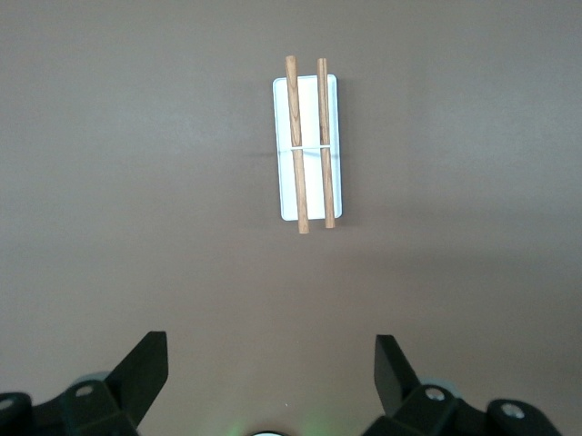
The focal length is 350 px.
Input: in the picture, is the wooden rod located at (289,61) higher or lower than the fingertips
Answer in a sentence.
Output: In the picture, the wooden rod located at (289,61) appears higher than the fingertips.
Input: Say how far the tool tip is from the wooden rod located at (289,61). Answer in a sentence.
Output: Distance from the claw tips to the wooden rod located at (289,61) is estimated at 0.409 m.
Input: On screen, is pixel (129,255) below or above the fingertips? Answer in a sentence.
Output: In the 2D image, pixel (129,255) is above the fingertips.
